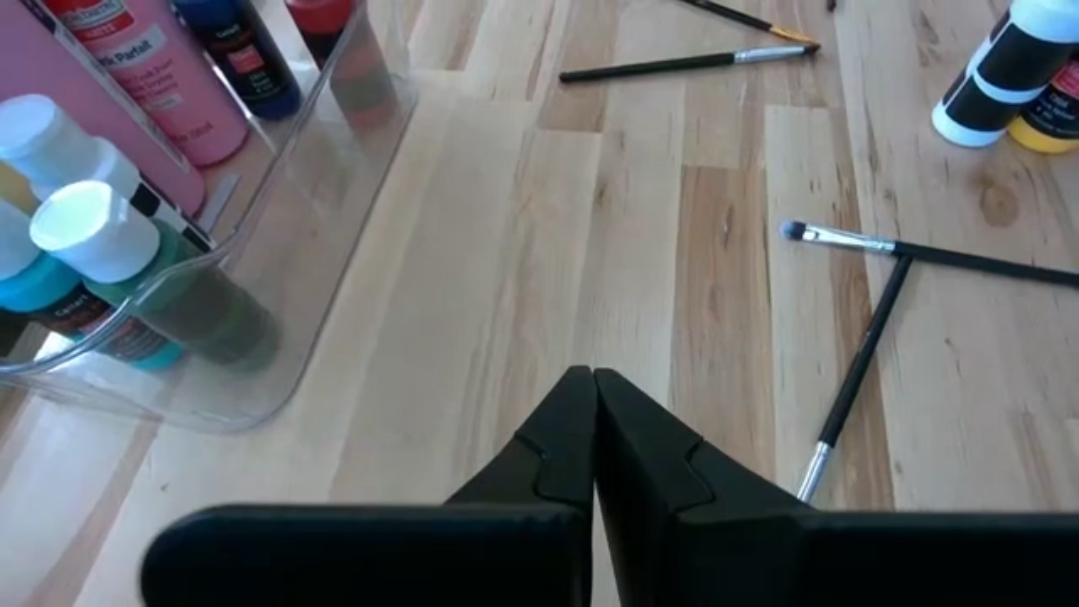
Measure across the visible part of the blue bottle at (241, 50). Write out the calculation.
True size ≈ 3.1 cm
Opposite edges: (219, 67), (267, 33)
Size in the image = sqrt((267 - 219)^2 + (67 - 33)^2) = 59 px
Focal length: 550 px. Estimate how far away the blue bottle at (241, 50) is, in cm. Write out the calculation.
Depth = focal length * true size / size in the image = 550 * 3.1 / 59 = 28.9 cm
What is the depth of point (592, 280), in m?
0.262
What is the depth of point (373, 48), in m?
0.284
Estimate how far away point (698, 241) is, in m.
0.267
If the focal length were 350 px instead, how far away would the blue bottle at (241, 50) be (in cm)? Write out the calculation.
Depth = focal length * true size / size in the image = 350 * 3.1 / 59 = 18.4 cm
